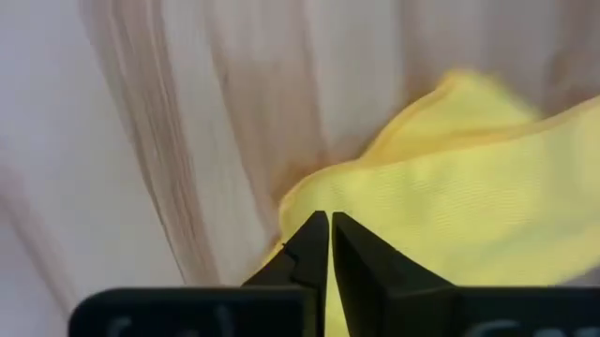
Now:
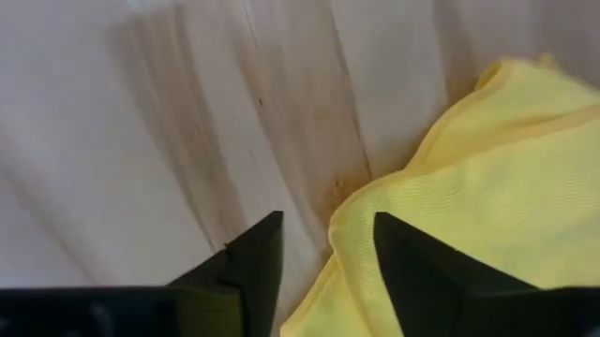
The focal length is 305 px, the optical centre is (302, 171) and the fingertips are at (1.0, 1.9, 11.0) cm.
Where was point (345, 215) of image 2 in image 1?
[297, 197]
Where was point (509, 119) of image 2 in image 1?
[452, 128]
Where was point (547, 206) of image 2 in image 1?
[483, 209]
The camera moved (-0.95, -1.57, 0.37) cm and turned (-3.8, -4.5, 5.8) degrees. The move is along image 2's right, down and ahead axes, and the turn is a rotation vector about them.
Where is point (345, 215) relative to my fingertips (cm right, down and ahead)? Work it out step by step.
Same point in image 1: (297, 197)
Lens distortion: small
Without the rotation = (297, 197) rotated by (3.8, 4.5, -5.8) degrees = (323, 176)
Disparity in y = 176 - 215 = -39 px
Pixels from centre = 176 - 171 = 5 px
Depth = (focal length · move down - pixels from centre · move ahead) / disparity = (305 · (-1.57) - 5 · 0.37) / (-39) = (-478.85 - 1.85) / (-39) = -480.7 / (-39) = 12.3 cm
Right of the camera = (x - centre x) · depth / focal length = (345 - 302) · 12.3 / 305 = 1.7 cm
Down from the camera = (y - centre y) · depth / focal length = (215 - 171) · 12.3 / 305 = 1.8 cm
From the fingertips = (right, down, depth) - fingertips = (1.7, 1.8, 12.3) - (1.0, 1.9, 11.0) = (0.7, -0.1, 1.3) cm
Would closing now pinch that exact spot? maybe
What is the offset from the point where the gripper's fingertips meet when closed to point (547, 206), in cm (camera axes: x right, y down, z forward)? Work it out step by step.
Same point in image 1: (483, 209)
Lens distortion: small
Without the rotation = (483, 209) rotated by (3.8, 4.5, -5.8) degrees = (518, 169)
Disparity in y = 169 - 206 = -37 px
Pixels from centre = 169 - 171 = -2 px
Depth = (focal length · move down - pixels from centre · move ahead) / disparity = (305 · (-1.57) - (-2) · 0.37) / (-37) = (-478.85 - (-0.74)) / (-37) = -478.11 / (-37) = 12.9 cm
Right of the camera = (x - centre x) · depth / focal length = (547 - 302) · 12.9 / 305 = 10.4 cm
Down from the camera = (y - centre y) · depth / focal length = (206 - 171) · 12.9 / 305 = 1.5 cm
From the fingertips = (right, down, depth) - fingertips = (10.4, 1.5, 12.9) - (1.0, 1.9, 11.0) = (9.4, -0.4, 1.9) cm
Would closing now pinch that exact spot? no
